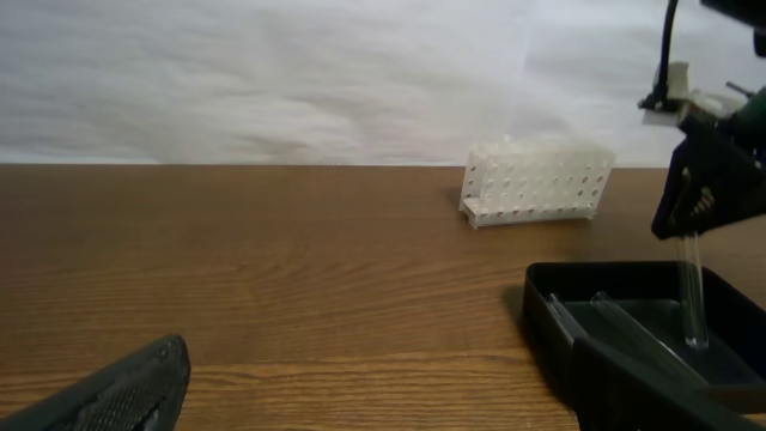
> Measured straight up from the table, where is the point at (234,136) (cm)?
Its height is 4.5 centimeters.
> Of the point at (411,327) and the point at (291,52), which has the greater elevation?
It's the point at (291,52).
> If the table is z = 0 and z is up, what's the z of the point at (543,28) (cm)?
It's 21.4 centimeters up.
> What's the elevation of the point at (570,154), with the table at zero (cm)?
Its height is 9.4 centimeters.
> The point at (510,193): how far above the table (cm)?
It's 4.5 centimeters up.
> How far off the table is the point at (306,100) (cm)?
It's 10.2 centimeters up.
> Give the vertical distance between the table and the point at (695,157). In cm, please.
Its height is 15.5 centimeters.
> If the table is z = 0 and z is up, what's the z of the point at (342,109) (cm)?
It's 8.9 centimeters up.
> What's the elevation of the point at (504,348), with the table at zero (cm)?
Its height is 0.0 centimeters.
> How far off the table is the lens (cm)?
It's 25.2 centimeters up.
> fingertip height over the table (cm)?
The tips are 17.2 centimeters up.
